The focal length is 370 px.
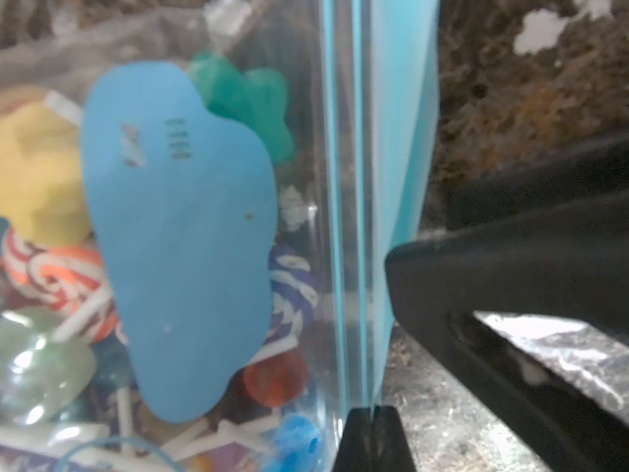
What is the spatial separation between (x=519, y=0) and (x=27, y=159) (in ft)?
0.313

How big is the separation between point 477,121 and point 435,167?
0.043 ft

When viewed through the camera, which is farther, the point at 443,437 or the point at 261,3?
the point at 443,437

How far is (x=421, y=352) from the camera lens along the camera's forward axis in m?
0.099

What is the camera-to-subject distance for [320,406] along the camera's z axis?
9.4cm

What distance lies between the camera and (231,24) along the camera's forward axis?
0.076 m

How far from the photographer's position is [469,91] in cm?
7.5

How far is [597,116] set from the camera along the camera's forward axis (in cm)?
7.2

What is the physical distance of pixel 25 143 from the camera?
7.3cm

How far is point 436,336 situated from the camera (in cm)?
6.4

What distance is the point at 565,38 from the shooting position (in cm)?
6.8

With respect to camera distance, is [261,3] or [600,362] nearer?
[261,3]

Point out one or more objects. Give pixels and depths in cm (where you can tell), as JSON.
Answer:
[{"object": "candies", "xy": [33, 167], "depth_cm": 7.2}, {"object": "ziploc bag", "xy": [182, 231]}]

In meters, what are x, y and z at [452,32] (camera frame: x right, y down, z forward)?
(0.028, -0.039, 0.071)

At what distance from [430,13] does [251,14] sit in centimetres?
3.6

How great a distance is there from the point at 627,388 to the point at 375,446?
7.8 cm

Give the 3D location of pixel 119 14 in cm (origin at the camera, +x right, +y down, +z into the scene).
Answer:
(-3.8, -4.1, 7.9)
